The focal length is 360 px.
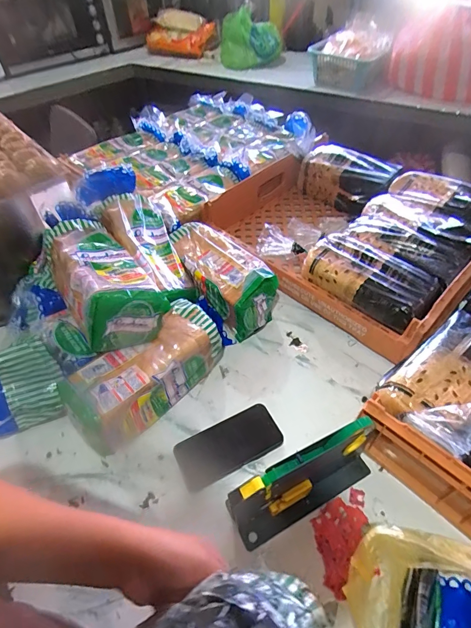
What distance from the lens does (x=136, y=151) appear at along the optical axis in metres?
1.065

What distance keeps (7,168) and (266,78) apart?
85.73 inches

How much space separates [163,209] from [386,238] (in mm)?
490

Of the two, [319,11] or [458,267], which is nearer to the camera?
[458,267]

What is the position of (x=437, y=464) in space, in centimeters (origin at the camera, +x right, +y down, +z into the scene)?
(25.8, 19.2, 46.1)

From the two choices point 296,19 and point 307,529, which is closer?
point 307,529

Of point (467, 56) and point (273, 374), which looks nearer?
point (273, 374)

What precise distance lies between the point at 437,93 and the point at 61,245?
174.9 centimetres

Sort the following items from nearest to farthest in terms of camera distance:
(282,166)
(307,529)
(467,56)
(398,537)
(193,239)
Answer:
1. (398,537)
2. (307,529)
3. (193,239)
4. (282,166)
5. (467,56)

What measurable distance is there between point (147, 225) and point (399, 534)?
2.167 feet

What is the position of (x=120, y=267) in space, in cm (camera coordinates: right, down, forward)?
(-20.2, -8.2, 63.5)

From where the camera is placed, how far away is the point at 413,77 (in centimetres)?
156.6

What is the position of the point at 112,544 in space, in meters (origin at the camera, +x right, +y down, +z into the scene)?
(-0.113, 0.211, 0.331)

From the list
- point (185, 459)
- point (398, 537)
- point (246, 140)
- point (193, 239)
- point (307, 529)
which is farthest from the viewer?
point (246, 140)

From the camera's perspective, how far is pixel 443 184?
866 mm

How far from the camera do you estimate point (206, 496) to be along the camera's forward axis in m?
0.545

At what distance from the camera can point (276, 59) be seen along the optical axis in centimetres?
219.3

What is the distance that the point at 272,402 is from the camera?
64.0 centimetres

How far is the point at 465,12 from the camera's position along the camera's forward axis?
1378 millimetres

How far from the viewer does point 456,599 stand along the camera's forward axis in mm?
407

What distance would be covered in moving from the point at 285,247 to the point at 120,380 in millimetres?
454

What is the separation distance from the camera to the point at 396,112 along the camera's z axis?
65.85 inches

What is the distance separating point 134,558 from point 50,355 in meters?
0.369
